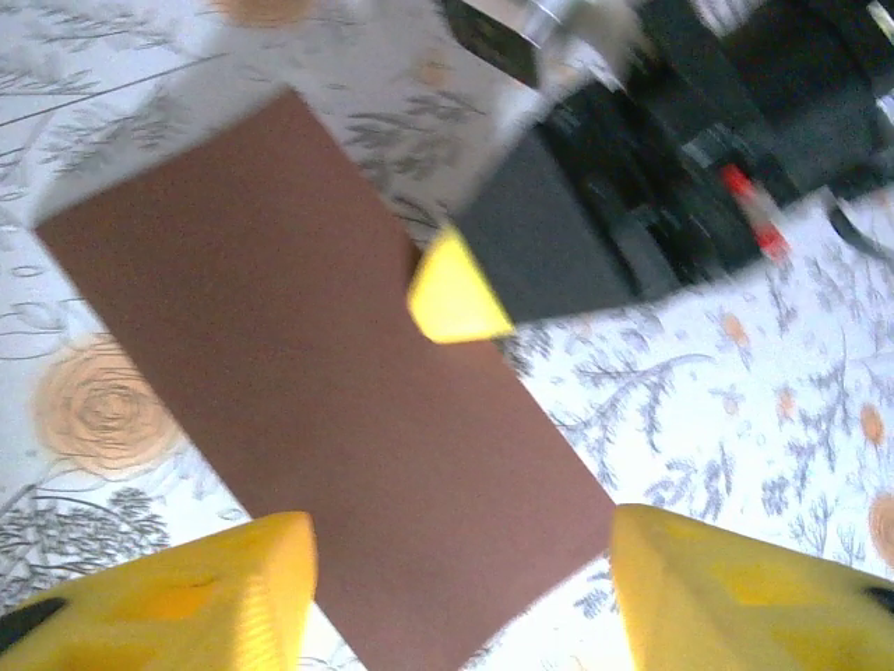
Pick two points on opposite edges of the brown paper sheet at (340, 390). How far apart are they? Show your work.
True size ≈ 19.4 cm
Edge pixels: (167, 164), (513, 615)
Size in pixels = √((513 - 167)² + (615 - 164)²) = 568 px
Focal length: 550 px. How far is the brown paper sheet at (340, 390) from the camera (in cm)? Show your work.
Depth = focal length × true size / size in pixels = 550 × 19.4 / 568 = 18.8 cm
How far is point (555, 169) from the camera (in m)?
0.144
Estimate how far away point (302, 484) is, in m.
0.173
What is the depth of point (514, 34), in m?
0.172
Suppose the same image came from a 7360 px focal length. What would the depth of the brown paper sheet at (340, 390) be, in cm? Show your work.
Depth = focal length × true size / size in pixels = 7360 × 19.4 / 568 = 251.4 cm
